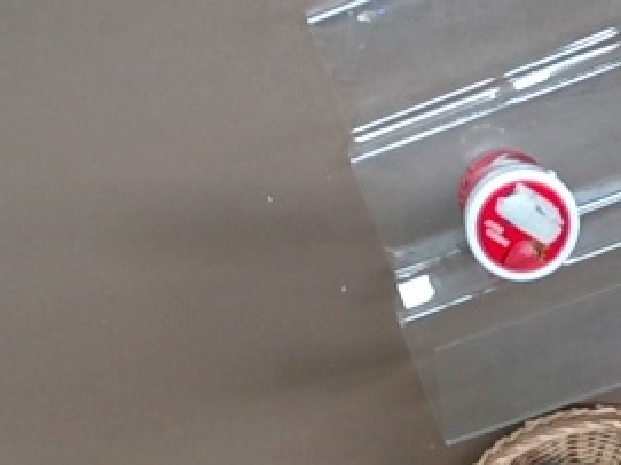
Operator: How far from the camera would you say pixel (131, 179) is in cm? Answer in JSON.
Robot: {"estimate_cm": 59.2}
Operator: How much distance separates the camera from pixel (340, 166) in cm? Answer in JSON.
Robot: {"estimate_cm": 57.7}
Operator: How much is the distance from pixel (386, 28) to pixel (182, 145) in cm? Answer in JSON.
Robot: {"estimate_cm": 14.4}
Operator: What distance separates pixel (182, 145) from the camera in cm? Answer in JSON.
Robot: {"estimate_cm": 58.4}
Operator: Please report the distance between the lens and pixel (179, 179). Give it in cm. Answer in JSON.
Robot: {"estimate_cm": 58.9}
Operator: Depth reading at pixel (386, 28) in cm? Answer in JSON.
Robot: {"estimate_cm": 55.2}
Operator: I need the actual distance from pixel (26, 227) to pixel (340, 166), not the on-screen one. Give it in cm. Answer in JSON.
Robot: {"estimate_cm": 20.0}
